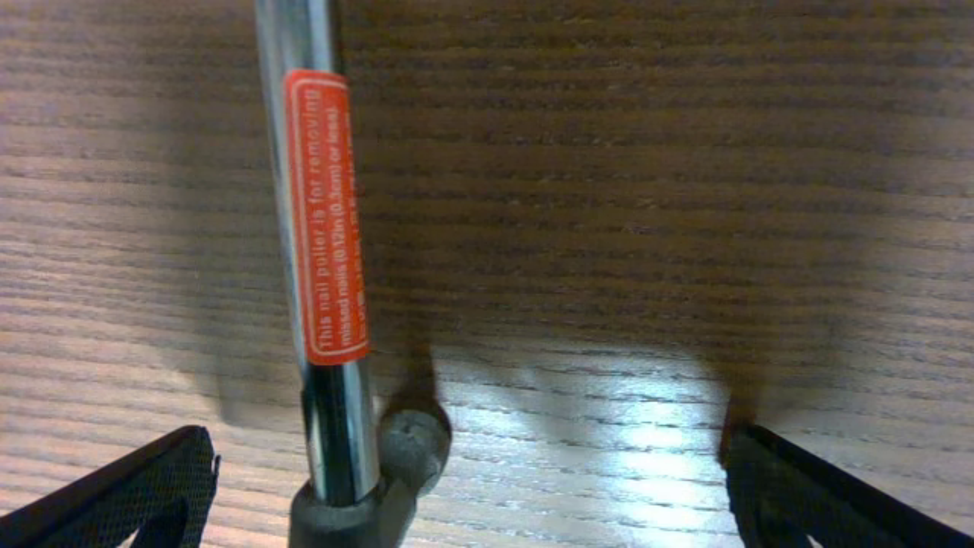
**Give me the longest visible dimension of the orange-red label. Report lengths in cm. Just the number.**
3.4

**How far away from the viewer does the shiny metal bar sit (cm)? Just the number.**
5.3

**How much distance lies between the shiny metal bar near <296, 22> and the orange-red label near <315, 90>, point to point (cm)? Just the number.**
0.7

